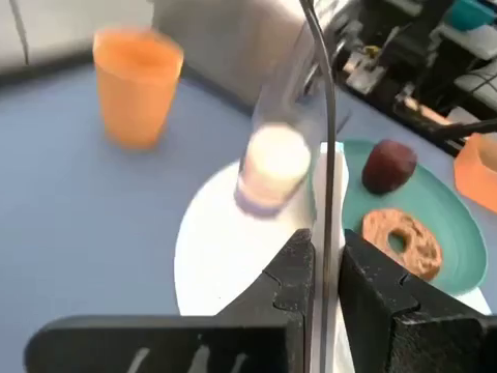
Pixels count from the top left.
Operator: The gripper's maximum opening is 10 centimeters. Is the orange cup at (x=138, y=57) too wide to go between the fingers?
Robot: No
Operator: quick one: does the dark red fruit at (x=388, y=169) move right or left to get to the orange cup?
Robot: Left
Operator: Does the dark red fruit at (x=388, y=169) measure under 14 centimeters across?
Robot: Yes
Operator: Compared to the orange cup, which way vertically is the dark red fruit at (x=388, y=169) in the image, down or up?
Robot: Down
